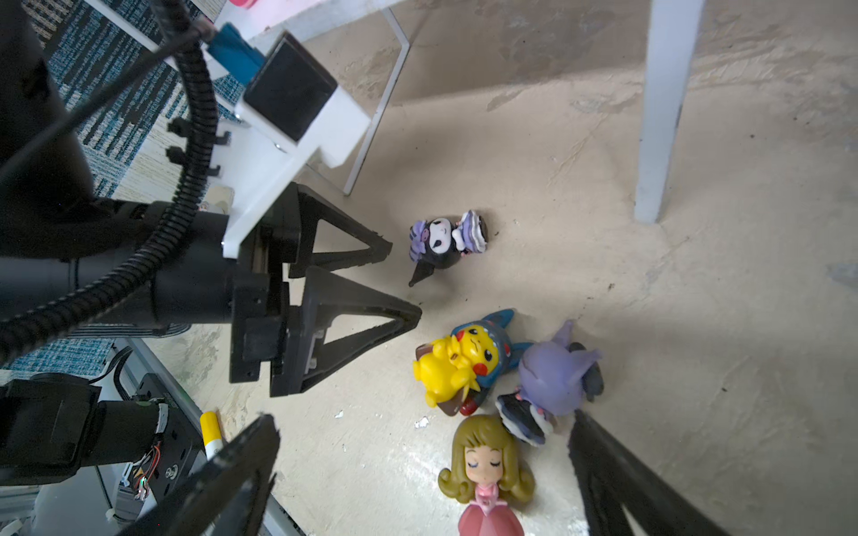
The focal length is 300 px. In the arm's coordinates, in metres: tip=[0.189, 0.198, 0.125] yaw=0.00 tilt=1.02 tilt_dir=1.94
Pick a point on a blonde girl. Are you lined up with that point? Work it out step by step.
Blonde girl: at (485, 468)
Going straight down, the gripper lands at: (503, 429)
Offset right in the picture ≈ -0.011 m
Offset up in the picture ≈ -0.017 m
Picture right, in the arm's axes = (cos(yaw), sin(yaw)) = (cos(0.00), sin(0.00)) = (1.000, 0.000)
Picture up, in the arm's axes = (-sin(yaw), cos(yaw)) = (0.000, 1.000)
Move = offset right × picture right + offset up × picture up = -0.011 × (1.000, 0.000) + (-0.017) × (0.000, 1.000) = (-0.011, -0.017) m
Target = tip + move = (0.189, 0.198) + (-0.011, -0.017) = (0.178, 0.181) m
Distance to move = √((-0.011)² + (-0.017)²) = 0.02025 m
Lined up (within 0.02 m)? 0.02025 ≥ 0.02, so no
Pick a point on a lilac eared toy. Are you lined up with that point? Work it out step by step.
Lilac eared toy: at (557, 375)
Going straight down, the gripper lands at: (503, 429)
Offset right in the picture ≈ 0.033 m
Offset up in the picture ≈ 0.022 m
Picture right, in the arm's axes = (cos(yaw), sin(yaw)) = (cos(0.00), sin(0.00)) = (1.000, 0.000)
Picture up, in the arm's axes = (-sin(yaw), cos(yaw)) = (0.000, 1.000)
Move = offset right × picture right + offset up × picture up = 0.033 × (1.000, 0.000) + 0.022 × (0.000, 1.000) = (0.033, 0.022) m
Target = tip + move = (0.189, 0.198) + (0.033, 0.022) = (0.222, 0.220) m
Distance to move = √(0.033² + 0.022²) = 0.040 m
Lined up (within 0.02 m)? 0.040 ≥ 0.02, so no
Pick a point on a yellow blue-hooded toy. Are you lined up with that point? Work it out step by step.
Yellow blue-hooded toy: at (459, 362)
Going straight down, the gripper lands at: (503, 429)
Offset right in the picture ≈ -0.018 m
Offset up in the picture ≈ 0.032 m
Picture right, in the arm's axes = (cos(yaw), sin(yaw)) = (cos(0.00), sin(0.00)) = (1.000, 0.000)
Picture up, in the arm's axes = (-sin(yaw), cos(yaw)) = (0.000, 1.000)
Move = offset right × picture right + offset up × picture up = -0.018 × (1.000, 0.000) + 0.032 × (0.000, 1.000) = (-0.018, 0.032) m
Target = tip + move = (0.189, 0.198) + (-0.018, 0.032) = (0.171, 0.230) m
Distance to move = √((-0.018)² + 0.032²) = 0.037 m
Lined up (within 0.02 m)? 0.037 ≥ 0.02, so no
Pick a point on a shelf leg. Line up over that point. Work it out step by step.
Shelf leg: at (664, 106)
Going straight down, the gripper lands at: (503, 429)
Offset right in the picture ≈ 0.093 m
Offset up in the picture ≈ 0.099 m
Picture right, in the arm's axes = (cos(yaw), sin(yaw)) = (cos(0.00), sin(0.00)) = (1.000, 0.000)
Picture up, in the arm's axes = (-sin(yaw), cos(yaw)) = (0.000, 1.000)
Move = offset right × picture right + offset up × picture up = 0.093 × (1.000, 0.000) + 0.099 × (0.000, 1.000) = (0.093, 0.099) m
Target = tip + move = (0.189, 0.198) + (0.093, 0.099) = (0.282, 0.297) m
Distance to move = √(0.093² + 0.099²) = 0.136 m
Lined up to begin with (within 0.02 m)? 0.136 ≥ 0.02, so no
